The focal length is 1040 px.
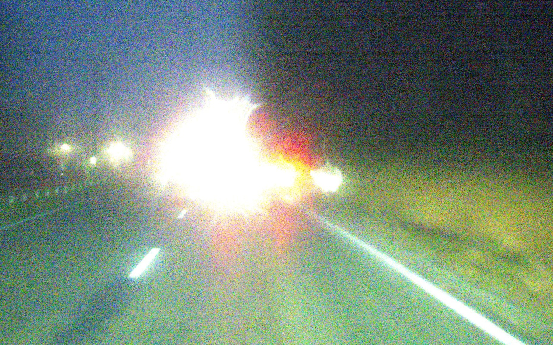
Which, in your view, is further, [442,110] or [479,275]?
[442,110]

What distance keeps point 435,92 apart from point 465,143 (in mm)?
5885

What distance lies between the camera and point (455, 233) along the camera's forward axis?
1954 centimetres

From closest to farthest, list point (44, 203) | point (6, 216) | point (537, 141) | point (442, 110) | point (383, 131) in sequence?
1. point (537, 141)
2. point (6, 216)
3. point (44, 203)
4. point (442, 110)
5. point (383, 131)

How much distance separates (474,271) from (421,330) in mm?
3418

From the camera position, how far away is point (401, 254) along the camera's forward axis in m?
16.7

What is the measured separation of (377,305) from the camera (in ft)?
37.2

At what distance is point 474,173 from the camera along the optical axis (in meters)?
25.3

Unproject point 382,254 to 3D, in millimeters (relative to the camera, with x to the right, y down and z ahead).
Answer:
(1807, 1380, 17767)

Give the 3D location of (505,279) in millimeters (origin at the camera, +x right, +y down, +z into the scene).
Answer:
(2580, 1207, 11778)

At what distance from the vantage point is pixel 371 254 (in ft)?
58.6

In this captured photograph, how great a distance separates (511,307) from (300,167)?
19771mm

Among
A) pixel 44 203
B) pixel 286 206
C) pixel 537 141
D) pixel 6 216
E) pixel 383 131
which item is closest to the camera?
pixel 537 141

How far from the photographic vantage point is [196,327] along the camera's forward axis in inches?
389

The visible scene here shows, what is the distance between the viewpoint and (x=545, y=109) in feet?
75.7

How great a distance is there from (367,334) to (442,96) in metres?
27.5

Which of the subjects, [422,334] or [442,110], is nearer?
[422,334]

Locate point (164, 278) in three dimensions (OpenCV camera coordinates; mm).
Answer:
(-1540, 1441, 14306)

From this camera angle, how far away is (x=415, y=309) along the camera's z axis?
36.6 feet

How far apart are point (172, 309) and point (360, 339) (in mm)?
2730

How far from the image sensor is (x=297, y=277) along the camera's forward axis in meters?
14.0

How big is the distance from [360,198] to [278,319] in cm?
2429

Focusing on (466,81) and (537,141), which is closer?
(537,141)
